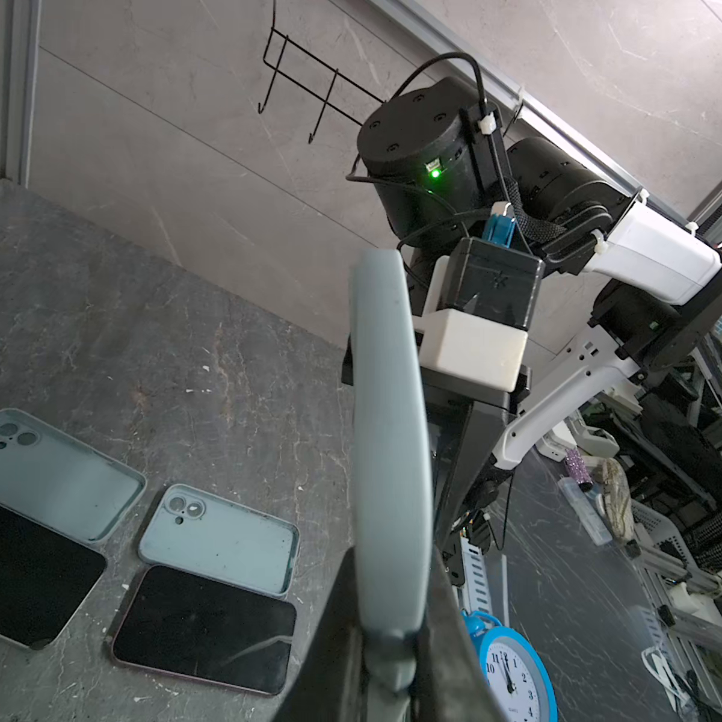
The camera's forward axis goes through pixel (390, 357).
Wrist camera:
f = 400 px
in camera coordinates (x right, y down, z forward), what is the position of the bare black phone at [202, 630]? use millimetres.
-166, 235, 352

